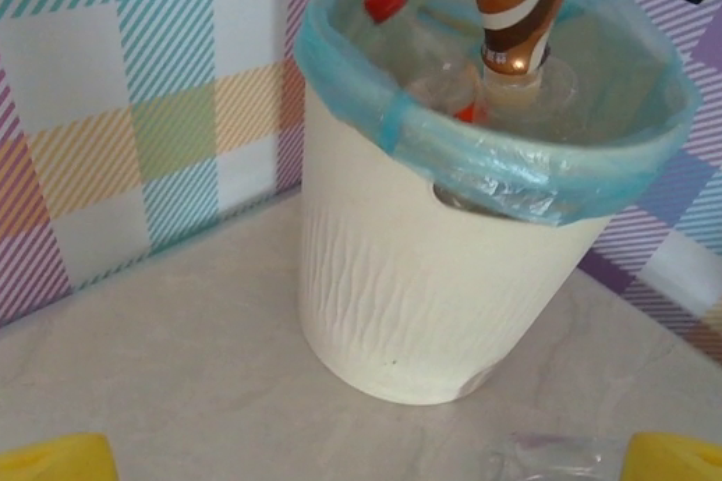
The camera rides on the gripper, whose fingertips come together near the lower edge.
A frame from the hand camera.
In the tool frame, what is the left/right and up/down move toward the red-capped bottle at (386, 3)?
1.6 centimetres right, 6.3 centimetres up

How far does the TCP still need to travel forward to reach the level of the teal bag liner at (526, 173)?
20.5 centimetres

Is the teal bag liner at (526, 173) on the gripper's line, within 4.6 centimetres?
nope

